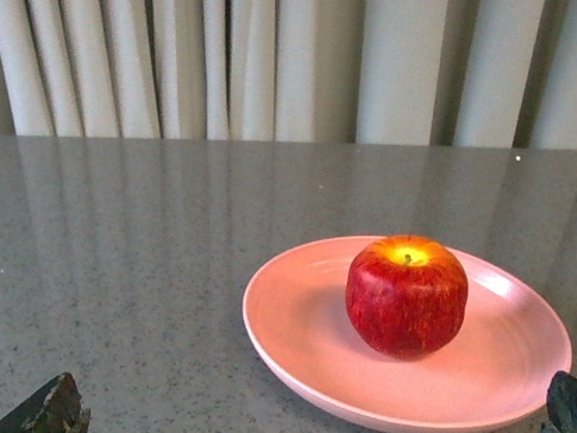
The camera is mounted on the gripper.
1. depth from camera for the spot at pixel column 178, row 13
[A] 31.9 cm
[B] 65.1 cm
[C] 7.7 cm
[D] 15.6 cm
B
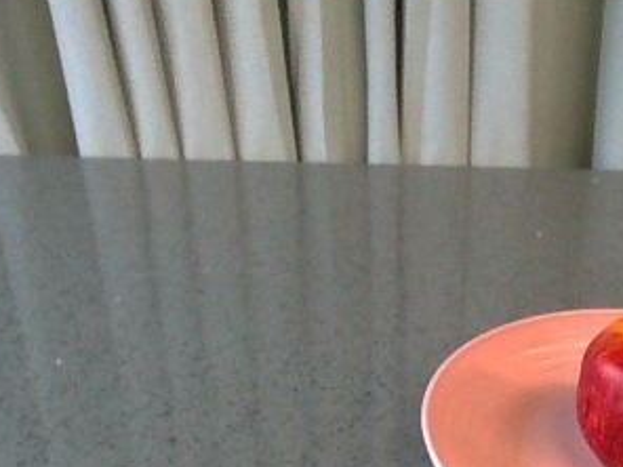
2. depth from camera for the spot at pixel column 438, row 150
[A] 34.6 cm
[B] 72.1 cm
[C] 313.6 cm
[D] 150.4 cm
B
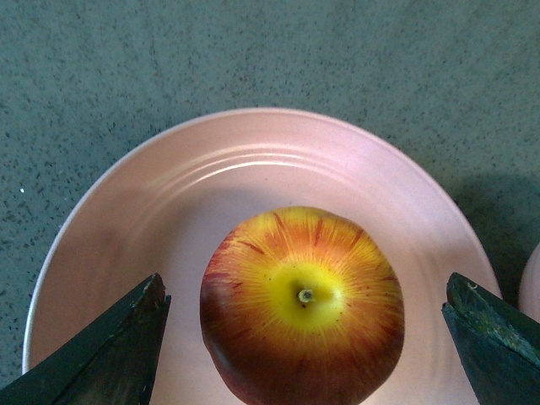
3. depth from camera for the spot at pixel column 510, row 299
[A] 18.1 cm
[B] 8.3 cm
A
